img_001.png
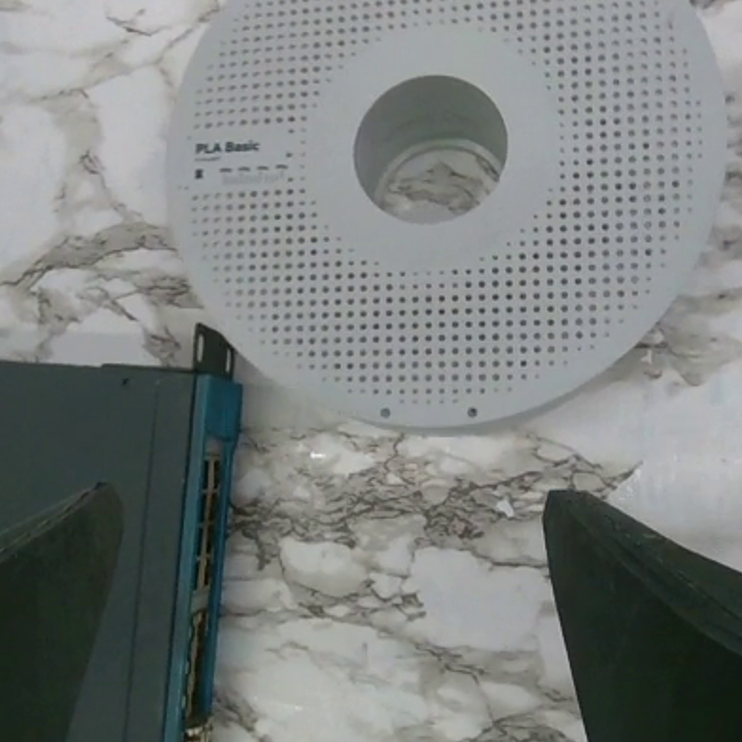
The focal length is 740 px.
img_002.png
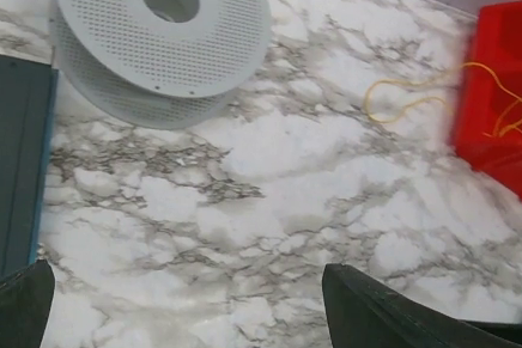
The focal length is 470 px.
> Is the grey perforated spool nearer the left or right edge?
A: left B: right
A
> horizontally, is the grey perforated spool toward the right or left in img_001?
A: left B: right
B
